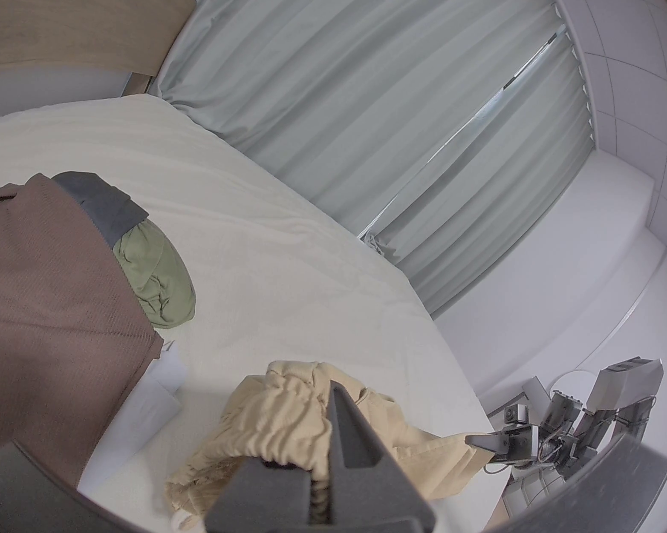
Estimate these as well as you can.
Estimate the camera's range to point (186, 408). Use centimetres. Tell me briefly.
The camera is separated from point (186, 408) by 17 cm.
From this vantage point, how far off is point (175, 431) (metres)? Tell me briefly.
The range from the camera to point (175, 431) is 0.14 m.
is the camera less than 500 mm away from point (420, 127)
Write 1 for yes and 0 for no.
0
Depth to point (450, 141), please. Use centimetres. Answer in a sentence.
In this image, the depth of point (450, 141) is roughly 115 cm.
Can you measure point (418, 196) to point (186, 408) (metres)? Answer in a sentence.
The vector from point (418, 196) to point (186, 408) has a length of 1.48 m.
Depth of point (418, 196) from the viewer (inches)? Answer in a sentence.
Seen from the camera, point (418, 196) lies at a depth of 53 in.
